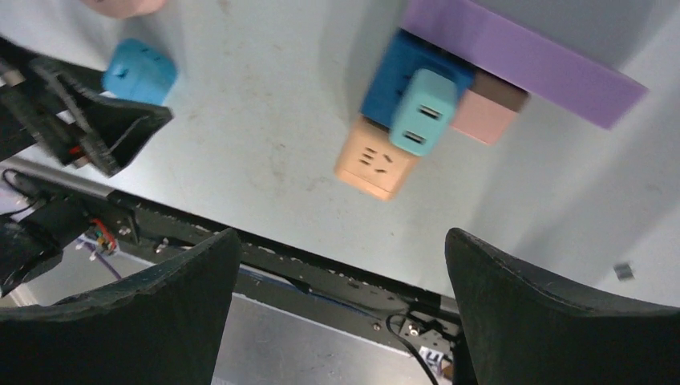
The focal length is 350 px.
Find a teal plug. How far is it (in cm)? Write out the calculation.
Pixel: (426, 110)
Edges: (406, 151), (442, 76)
Size in the image = √((442 - 406)² + (151 - 76)²) = 83 px
Actual size ≈ 4.9 cm
Distance = focal length · actual size / size in the image = 350 · 4.9 / 83 = 20.7 cm
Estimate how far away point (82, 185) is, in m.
0.50
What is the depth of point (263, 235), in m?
0.45
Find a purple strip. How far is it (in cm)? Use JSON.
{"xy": [459, 26], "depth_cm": 21.5}
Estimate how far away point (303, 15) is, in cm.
28.4
